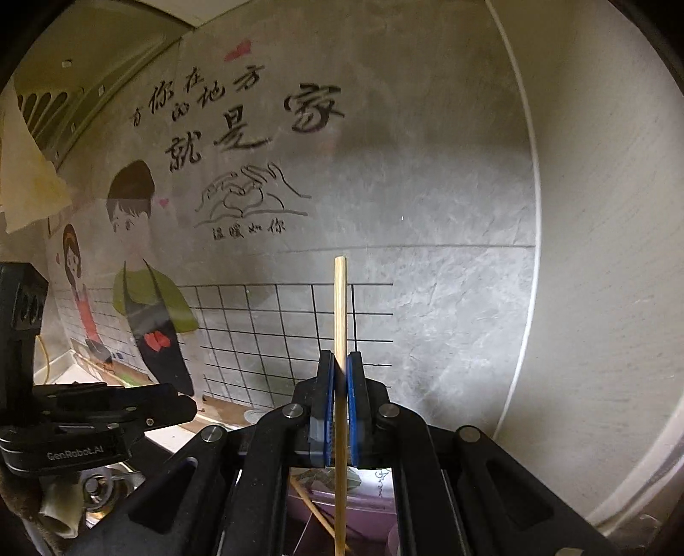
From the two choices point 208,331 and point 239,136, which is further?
point 208,331

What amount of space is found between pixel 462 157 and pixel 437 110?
47mm

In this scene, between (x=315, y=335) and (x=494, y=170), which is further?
(x=315, y=335)

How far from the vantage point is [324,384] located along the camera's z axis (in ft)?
0.29

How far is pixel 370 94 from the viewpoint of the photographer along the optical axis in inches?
7.31

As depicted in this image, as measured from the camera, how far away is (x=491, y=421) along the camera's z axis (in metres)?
0.26

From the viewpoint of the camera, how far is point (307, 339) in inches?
11.06

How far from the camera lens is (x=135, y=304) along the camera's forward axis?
0.35 meters

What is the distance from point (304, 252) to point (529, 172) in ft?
0.75

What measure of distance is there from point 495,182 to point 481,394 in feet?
0.74

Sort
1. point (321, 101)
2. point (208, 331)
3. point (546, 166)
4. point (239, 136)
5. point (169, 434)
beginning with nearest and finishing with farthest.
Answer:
point (546, 166)
point (321, 101)
point (239, 136)
point (208, 331)
point (169, 434)

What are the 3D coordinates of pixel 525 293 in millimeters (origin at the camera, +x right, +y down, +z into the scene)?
(177, 3, 209)

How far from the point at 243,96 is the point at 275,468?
0.999 feet

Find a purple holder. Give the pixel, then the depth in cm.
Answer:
(372, 513), 19.7 cm

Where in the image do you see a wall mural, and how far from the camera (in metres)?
(141,273), 0.323 metres

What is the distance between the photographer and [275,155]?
0.22 metres

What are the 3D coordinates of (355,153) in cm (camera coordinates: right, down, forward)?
(1.3, -12.0, 20.8)

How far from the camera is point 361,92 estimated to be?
0.19 m

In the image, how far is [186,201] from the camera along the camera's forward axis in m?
0.26

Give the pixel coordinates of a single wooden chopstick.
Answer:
(341, 342)
